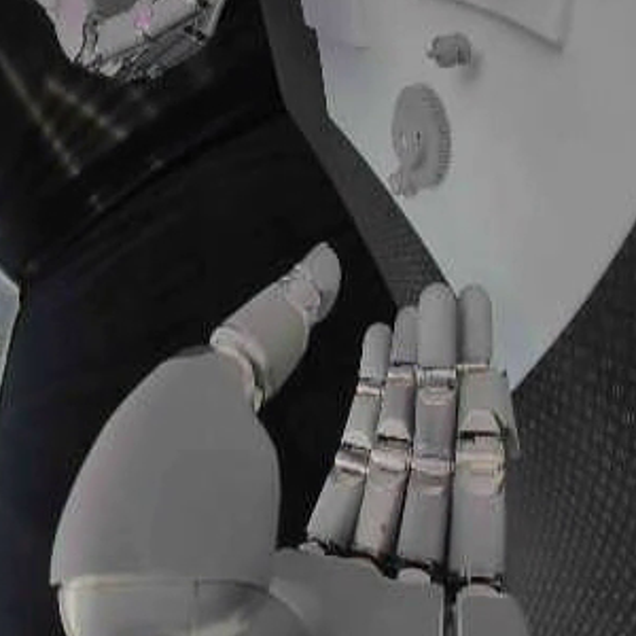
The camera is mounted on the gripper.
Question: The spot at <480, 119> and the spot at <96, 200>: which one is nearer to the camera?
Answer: The spot at <480, 119> sits closer.

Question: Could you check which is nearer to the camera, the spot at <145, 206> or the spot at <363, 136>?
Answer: The spot at <363, 136> is closest.

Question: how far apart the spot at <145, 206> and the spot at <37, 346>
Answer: Somewhere around 80.0 cm.

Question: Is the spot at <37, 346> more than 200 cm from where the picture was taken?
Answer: No

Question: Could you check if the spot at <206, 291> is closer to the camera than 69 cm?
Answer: No

